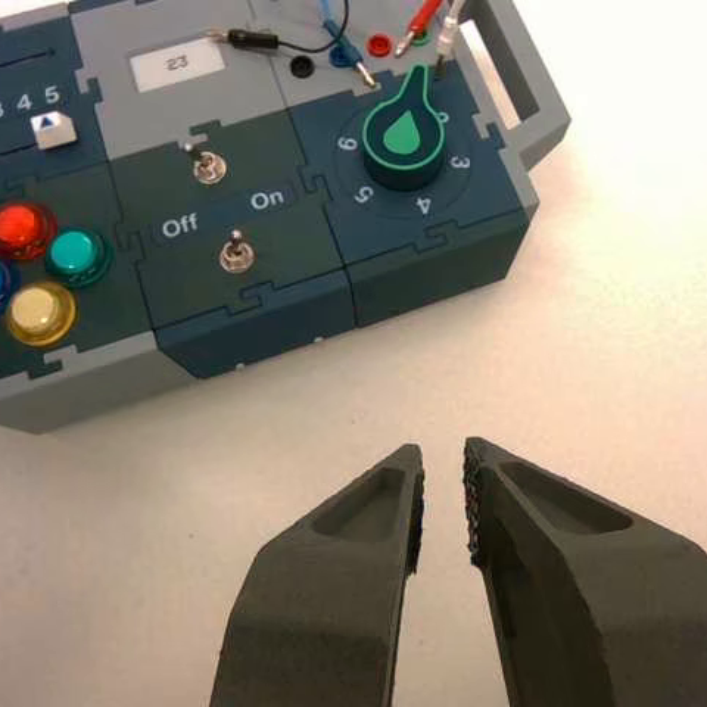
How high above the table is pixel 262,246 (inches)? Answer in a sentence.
Measured up from the table, pixel 262,246 is at 3.4 inches.

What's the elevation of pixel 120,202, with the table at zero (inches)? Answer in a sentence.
Pixel 120,202 is 3.4 inches above the table.

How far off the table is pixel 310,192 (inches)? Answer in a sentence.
Measured up from the table, pixel 310,192 is at 3.4 inches.

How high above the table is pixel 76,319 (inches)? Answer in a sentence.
Measured up from the table, pixel 76,319 is at 3.4 inches.

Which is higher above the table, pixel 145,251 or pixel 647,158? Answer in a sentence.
The one that's higher is pixel 145,251.

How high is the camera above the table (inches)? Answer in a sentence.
The camera is 15.2 inches above the table.

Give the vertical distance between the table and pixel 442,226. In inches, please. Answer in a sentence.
Relative to the table, the height of pixel 442,226 is 3.5 inches.

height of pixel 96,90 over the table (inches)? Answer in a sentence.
Measured up from the table, pixel 96,90 is at 3.4 inches.

